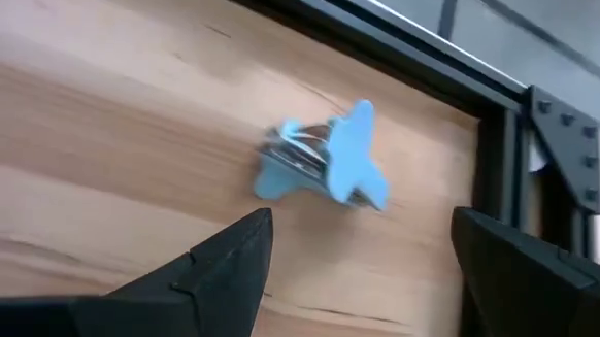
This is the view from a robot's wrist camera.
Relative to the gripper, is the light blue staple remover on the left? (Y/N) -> Y
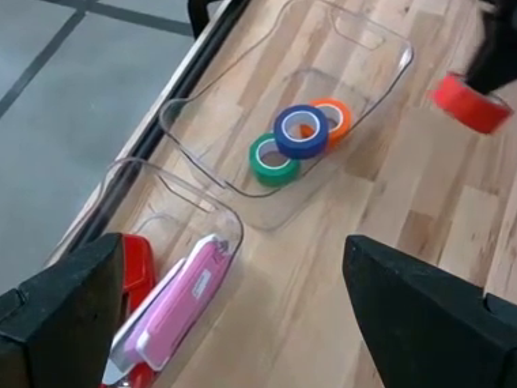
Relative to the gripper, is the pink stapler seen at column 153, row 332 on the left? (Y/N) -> Y
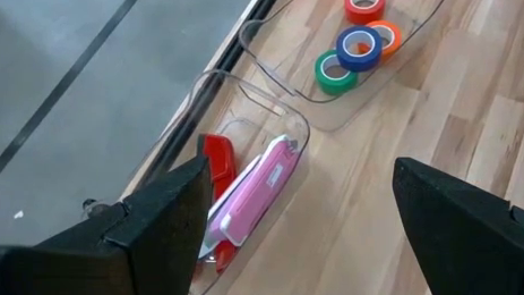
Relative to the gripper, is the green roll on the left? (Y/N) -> N
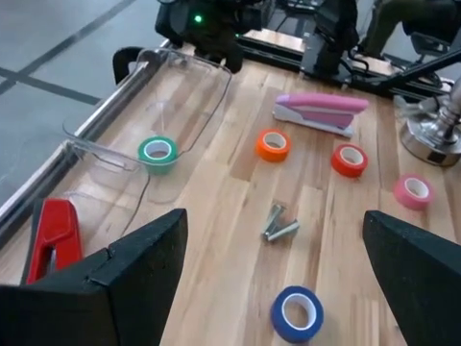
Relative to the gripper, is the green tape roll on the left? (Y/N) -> Y
